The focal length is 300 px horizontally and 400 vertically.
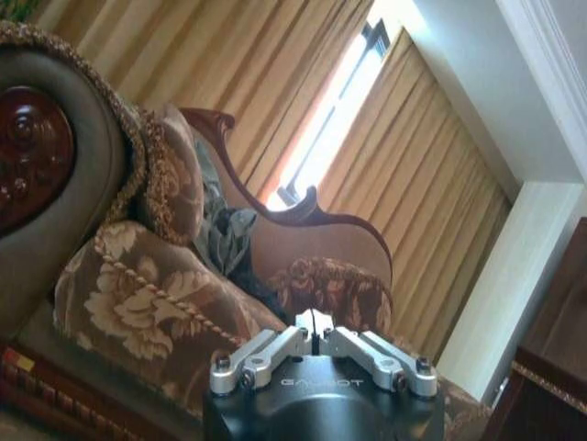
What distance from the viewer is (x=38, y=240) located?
0.63 metres

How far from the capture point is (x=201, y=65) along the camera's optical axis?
6.666 feet

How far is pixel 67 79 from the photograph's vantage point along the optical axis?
2.040ft

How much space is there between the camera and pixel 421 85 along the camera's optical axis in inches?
107.41

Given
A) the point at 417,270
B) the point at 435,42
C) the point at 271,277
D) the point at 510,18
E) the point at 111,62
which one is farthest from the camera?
the point at 417,270

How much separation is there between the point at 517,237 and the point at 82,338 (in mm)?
3260

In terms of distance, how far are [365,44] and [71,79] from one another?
2.42 meters

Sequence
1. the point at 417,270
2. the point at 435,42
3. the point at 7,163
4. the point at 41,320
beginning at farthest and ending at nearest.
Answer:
the point at 417,270
the point at 435,42
the point at 41,320
the point at 7,163

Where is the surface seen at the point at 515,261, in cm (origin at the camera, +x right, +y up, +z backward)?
(194.3, -25.8, -265.8)

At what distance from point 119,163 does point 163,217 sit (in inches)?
5.36

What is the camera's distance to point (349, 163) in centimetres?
252.8

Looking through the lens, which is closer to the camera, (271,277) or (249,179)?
(271,277)

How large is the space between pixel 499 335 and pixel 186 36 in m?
2.96

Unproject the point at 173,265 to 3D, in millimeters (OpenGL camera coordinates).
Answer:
(-299, -76, -718)

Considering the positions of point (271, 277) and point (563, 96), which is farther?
point (563, 96)

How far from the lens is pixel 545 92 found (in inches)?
88.97

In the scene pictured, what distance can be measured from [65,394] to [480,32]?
284.7cm

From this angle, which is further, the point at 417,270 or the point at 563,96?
the point at 417,270

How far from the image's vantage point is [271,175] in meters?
2.23

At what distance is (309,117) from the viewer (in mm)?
2303

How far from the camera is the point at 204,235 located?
45.58 inches

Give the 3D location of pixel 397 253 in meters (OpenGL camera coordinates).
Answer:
(0.926, -0.209, -2.776)

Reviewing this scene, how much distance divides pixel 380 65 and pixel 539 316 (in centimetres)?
205.0
